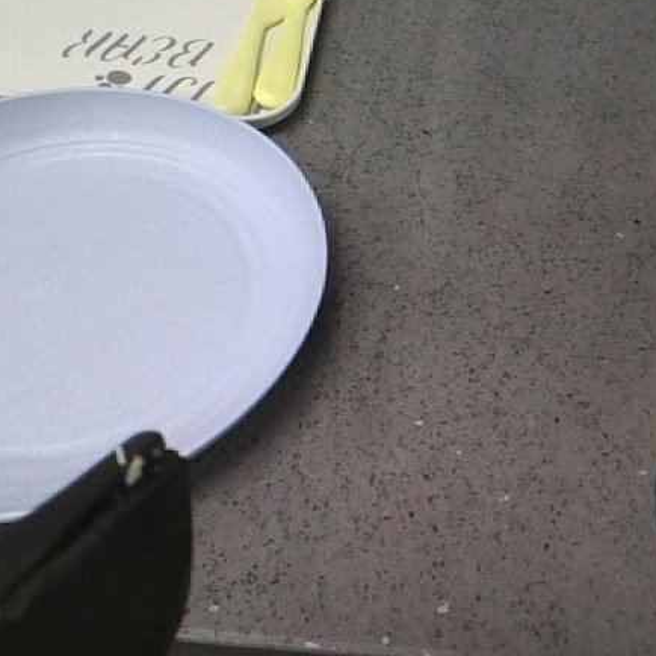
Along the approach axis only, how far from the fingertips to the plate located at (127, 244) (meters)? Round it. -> 0.24 m or so.
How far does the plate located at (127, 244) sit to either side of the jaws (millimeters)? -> Probably 135 mm left.
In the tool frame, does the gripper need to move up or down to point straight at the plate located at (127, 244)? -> The gripper should go down.
